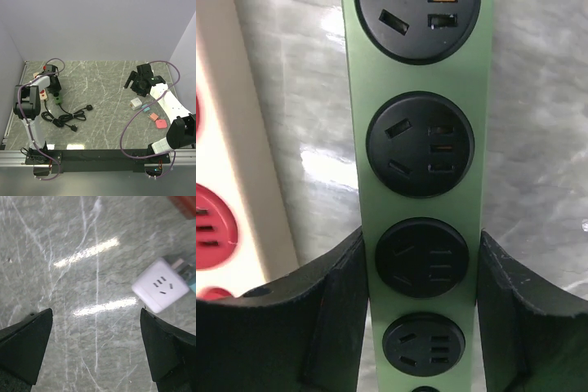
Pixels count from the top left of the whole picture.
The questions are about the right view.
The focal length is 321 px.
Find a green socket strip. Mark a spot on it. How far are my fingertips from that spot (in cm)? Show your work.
Where the fingertips would meet: pixel (425, 235), depth ≈ 14.9 cm
Green socket strip: pixel (420, 147), depth ≈ 10.3 cm
Forward = object depth - fingertip depth = 10.3 - 14.9 = -4.6 cm
Right of the fingertips ≈ 0.0 cm
Down from the fingertips ≈ -3.4 cm
Distance = √(forward² + right² + down²) = √((-4.6)² + 0.0² + (-3.4)²) = 5.7 cm
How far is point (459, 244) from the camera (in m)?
0.12
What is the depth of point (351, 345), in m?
0.10
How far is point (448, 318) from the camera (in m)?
0.14
